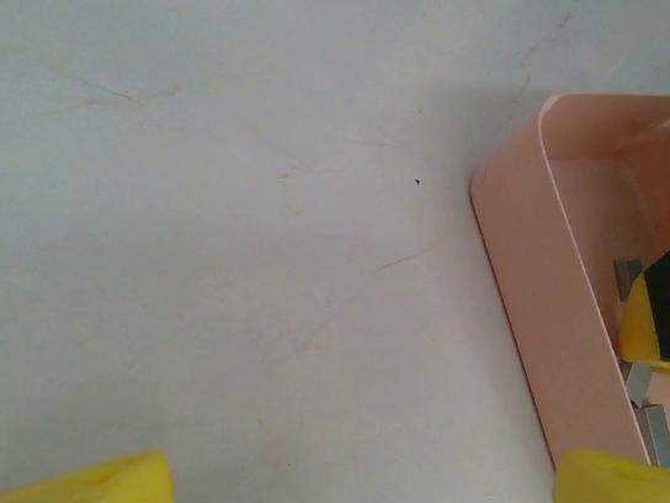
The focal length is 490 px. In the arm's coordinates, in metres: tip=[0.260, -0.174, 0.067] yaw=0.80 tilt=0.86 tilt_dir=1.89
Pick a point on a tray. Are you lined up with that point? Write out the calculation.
Tray: at (540, 308)
Where the gripper would land if it went straight down: (275, 464)
Gap right in the image ≈ 0.087 m
Gap up in the image ≈ 0.051 m
Image right, in the arm's axes = (cos(yaw), sin(yaw)) = (cos(0.80), sin(0.80)) = (0.697, 0.717)
Image up, in the arm's axes = (-sin(yaw), cos(yaw)) = (-0.717, 0.697)
Move = gap right × image right + gap up × image up = 0.087 × (0.697, 0.717) + 0.051 × (-0.717, 0.697) = (0.024, 0.098) m
Goal = tip + move = (0.260, -0.174) + (0.024, 0.098) = (0.284, -0.076) m
Length of the move = √(0.024² + 0.098²) = 0.101 m
Lined up (within 0.02 m)? 0.101 ≥ 0.02, so no
